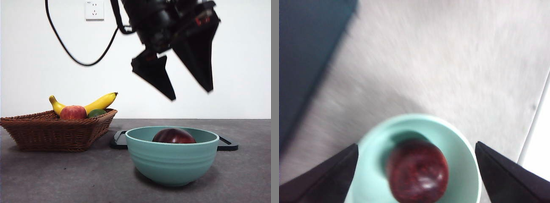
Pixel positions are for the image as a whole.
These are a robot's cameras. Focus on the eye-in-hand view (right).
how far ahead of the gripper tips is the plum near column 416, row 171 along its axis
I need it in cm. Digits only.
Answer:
3.1
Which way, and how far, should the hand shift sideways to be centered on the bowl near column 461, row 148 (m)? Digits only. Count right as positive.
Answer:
0.041
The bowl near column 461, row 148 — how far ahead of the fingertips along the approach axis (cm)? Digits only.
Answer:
5.5
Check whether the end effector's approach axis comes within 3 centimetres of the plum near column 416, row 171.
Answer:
no
